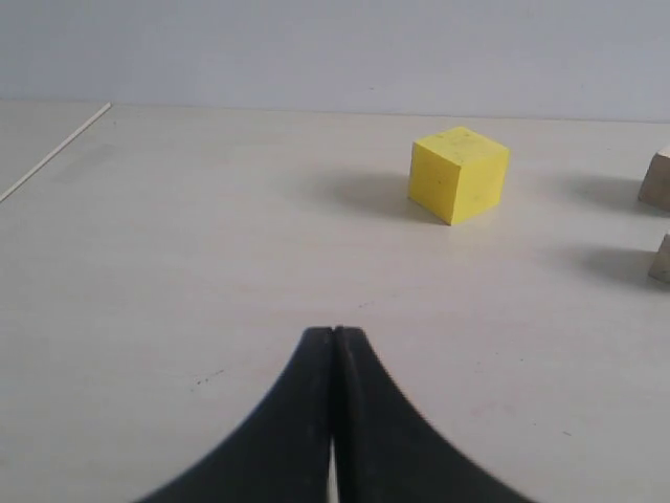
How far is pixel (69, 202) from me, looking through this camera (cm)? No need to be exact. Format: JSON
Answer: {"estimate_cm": 49}
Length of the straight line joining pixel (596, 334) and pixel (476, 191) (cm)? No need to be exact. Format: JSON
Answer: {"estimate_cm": 15}
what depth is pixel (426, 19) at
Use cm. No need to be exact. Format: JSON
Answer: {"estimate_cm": 59}
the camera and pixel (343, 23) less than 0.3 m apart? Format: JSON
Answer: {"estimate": false}
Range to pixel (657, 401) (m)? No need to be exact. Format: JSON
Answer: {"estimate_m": 0.31}
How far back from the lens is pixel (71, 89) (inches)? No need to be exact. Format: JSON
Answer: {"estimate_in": 27}
